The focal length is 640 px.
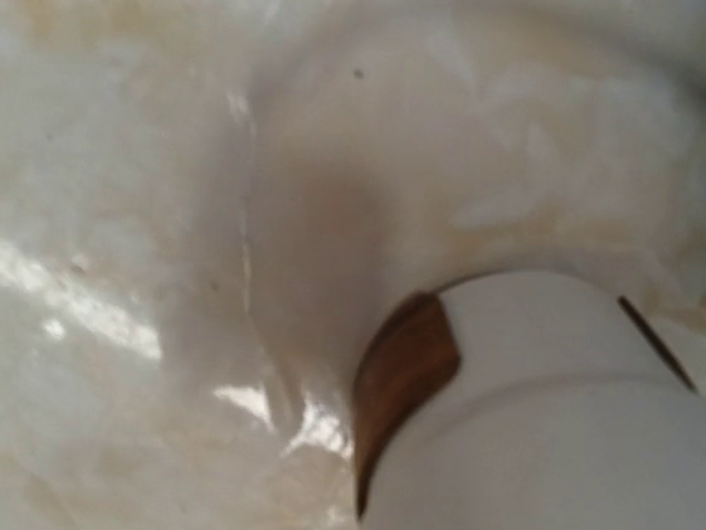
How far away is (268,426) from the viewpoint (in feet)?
0.455

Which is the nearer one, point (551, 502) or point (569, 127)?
point (551, 502)

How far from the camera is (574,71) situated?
0.415 feet

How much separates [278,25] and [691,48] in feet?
0.293

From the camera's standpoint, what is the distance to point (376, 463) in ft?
0.323

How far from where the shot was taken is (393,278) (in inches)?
5.25

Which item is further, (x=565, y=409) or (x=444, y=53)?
(x=444, y=53)

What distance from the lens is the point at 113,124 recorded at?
0.386ft

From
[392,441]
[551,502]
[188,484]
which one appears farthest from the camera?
[188,484]

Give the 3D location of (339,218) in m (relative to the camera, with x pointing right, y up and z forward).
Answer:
(-0.003, 0.009, 0.128)

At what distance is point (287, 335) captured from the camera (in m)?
0.134

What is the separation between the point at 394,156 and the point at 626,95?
0.052 m

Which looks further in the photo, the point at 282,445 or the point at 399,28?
the point at 282,445

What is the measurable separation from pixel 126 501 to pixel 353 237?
81 mm

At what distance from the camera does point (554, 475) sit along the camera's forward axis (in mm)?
69

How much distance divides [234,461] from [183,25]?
9.3 centimetres

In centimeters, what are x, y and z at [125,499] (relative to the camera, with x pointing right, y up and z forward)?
(-5.3, -5.4, 13.9)

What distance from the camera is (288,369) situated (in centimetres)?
13.6

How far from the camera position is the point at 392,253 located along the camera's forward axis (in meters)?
0.132

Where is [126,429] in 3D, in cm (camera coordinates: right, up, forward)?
(-5.0, -3.6, 13.5)

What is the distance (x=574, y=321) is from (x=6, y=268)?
0.109 meters

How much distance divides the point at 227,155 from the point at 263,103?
0.012m

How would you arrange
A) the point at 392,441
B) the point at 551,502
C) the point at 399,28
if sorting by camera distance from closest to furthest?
the point at 551,502 → the point at 392,441 → the point at 399,28
